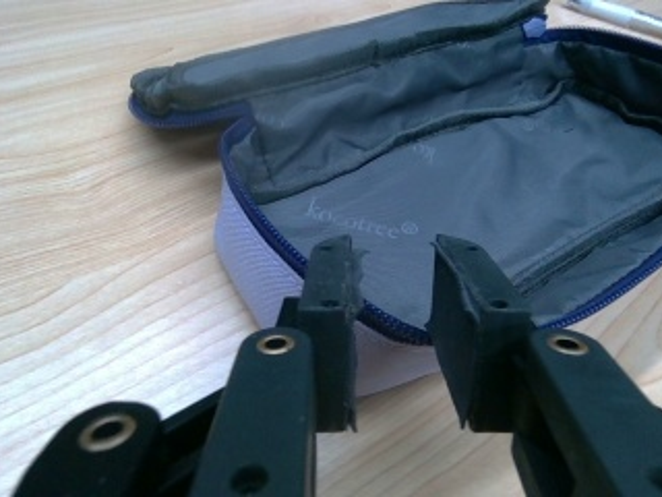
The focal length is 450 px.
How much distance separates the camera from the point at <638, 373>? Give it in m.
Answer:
That's 0.147 m.
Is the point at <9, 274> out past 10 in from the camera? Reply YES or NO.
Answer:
NO
